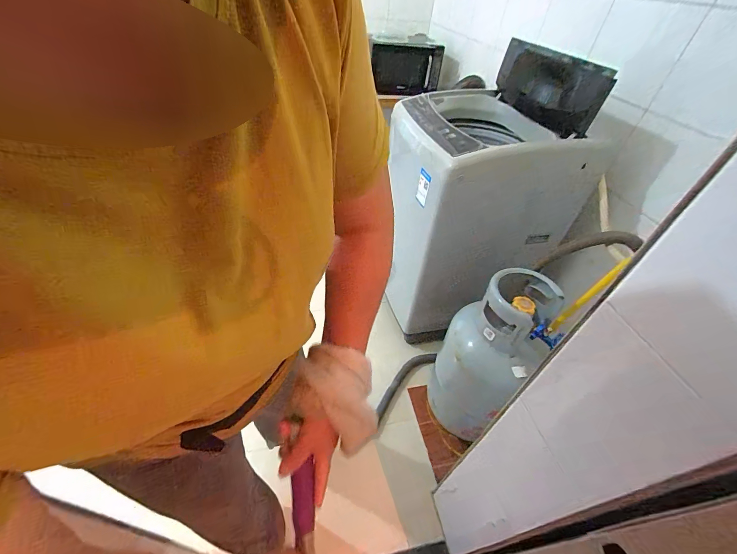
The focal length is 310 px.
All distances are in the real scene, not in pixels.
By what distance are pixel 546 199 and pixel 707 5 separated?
0.634m

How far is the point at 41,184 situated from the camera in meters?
0.129

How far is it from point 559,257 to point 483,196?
0.348m

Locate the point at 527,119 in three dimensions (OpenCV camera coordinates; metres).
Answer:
(0.555, -0.550, 1.097)

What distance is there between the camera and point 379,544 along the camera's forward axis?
96.8cm

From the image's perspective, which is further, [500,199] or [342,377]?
[500,199]

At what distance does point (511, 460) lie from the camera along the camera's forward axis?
78.3 cm

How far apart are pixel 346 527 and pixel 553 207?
1.257 meters

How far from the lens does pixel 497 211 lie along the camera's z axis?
1.189m

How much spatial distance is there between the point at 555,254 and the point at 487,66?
3.984 ft

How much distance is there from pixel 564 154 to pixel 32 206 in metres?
1.222

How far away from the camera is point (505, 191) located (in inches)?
45.18

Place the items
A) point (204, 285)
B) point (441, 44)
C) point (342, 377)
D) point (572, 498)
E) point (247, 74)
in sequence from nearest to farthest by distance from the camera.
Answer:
point (247, 74) < point (204, 285) < point (342, 377) < point (572, 498) < point (441, 44)

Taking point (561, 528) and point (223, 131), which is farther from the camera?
point (561, 528)

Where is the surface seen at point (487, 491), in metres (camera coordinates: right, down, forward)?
(0.321, 0.578, 0.845)

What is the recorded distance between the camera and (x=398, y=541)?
0.968 m

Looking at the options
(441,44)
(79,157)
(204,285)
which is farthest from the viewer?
(441,44)

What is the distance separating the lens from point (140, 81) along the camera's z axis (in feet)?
0.476

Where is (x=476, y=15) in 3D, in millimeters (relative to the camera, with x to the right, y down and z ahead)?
(596, -1439, 1731)

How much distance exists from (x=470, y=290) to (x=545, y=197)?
41.6cm

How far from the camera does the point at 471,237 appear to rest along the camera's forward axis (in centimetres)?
127.0

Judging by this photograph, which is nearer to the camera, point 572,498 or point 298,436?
point 298,436

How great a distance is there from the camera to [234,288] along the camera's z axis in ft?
0.666
